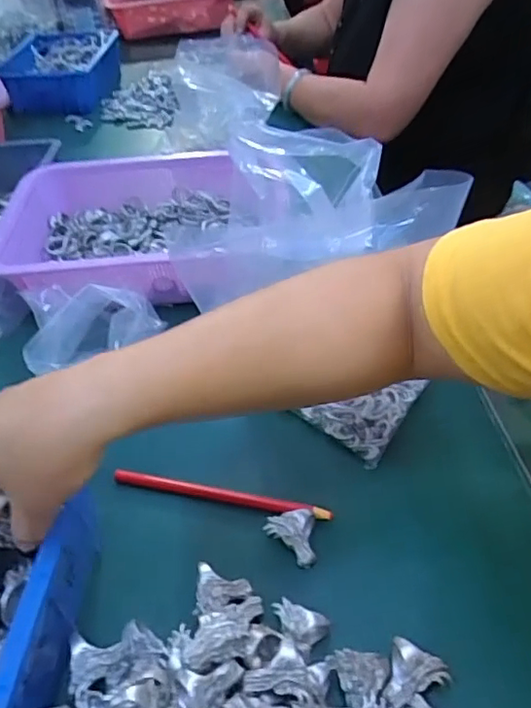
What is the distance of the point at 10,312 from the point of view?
1.945 ft

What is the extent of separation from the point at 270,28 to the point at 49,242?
22.79 inches

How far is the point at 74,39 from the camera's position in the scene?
3.491ft

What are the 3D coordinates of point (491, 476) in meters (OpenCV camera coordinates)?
(0.173, 0.093, 0.430)

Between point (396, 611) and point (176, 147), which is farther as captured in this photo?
point (176, 147)

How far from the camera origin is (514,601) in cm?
35.9

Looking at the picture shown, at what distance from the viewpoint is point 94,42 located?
40.75 inches

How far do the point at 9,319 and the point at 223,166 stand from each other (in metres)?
0.298

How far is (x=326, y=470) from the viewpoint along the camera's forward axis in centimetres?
44.1

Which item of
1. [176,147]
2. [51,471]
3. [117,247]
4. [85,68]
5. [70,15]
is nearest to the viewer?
[51,471]

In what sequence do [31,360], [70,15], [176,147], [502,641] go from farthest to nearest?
[70,15] > [176,147] > [31,360] > [502,641]

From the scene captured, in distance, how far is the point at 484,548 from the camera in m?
0.393

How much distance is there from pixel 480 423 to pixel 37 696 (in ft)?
1.174

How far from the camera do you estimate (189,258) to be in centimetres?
55.4

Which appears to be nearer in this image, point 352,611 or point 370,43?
point 352,611

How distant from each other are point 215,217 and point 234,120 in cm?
19.3

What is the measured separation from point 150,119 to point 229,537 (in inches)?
29.87

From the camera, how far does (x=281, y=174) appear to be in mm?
392

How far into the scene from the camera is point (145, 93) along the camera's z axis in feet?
3.177

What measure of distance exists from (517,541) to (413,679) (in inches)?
5.05

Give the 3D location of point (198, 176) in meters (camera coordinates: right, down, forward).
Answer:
(-0.080, -0.214, 0.678)

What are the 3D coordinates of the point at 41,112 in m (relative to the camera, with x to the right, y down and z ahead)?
(-0.397, -0.427, 0.996)

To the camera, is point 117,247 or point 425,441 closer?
point 425,441
